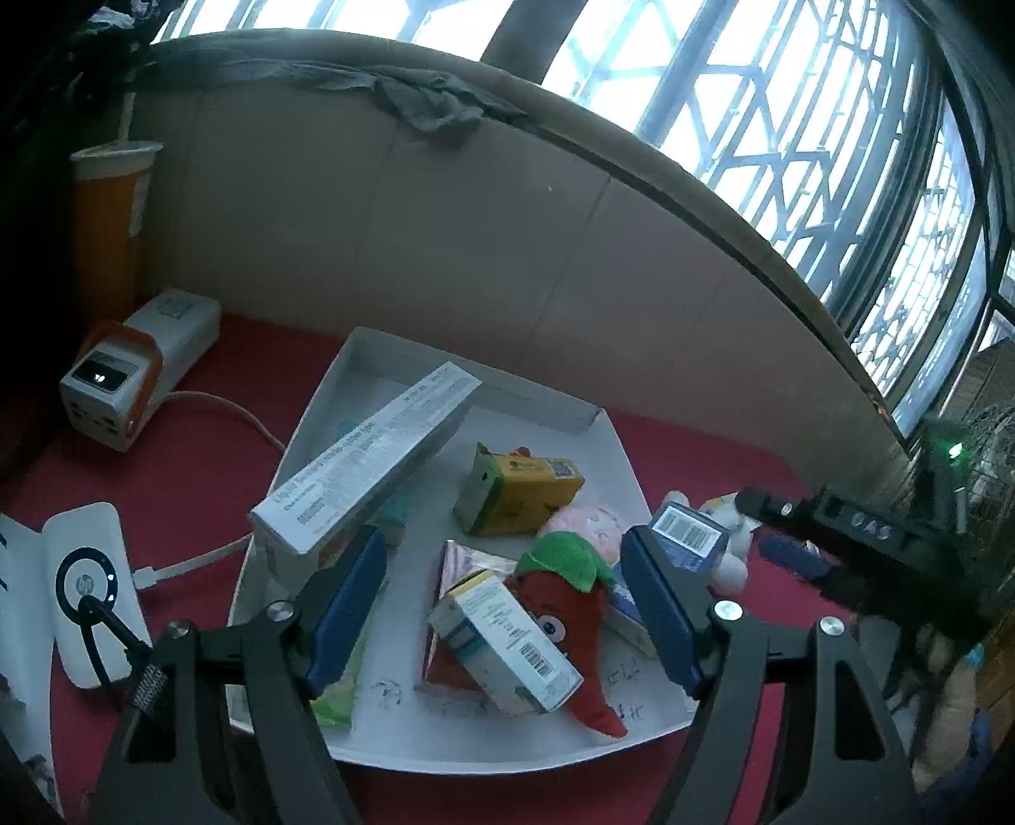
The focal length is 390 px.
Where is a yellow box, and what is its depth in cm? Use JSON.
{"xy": [521, 485], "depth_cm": 23.5}
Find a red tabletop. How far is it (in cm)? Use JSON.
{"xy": [189, 457], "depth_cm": 19.1}
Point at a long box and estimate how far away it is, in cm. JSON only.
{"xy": [368, 462], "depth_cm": 16.8}
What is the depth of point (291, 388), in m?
0.281
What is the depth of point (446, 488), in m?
0.276
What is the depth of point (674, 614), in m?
0.073
